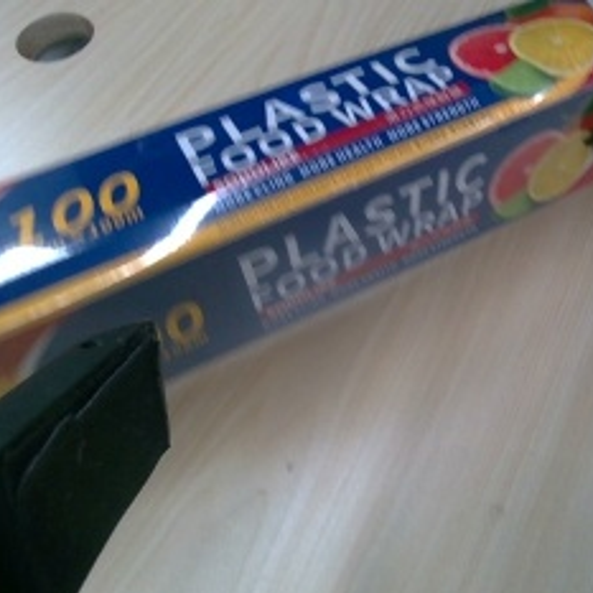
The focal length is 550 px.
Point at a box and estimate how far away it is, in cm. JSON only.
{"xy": [212, 227], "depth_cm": 15.1}
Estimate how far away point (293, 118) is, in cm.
16.7
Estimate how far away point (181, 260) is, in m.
0.15
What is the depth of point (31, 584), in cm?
6.1
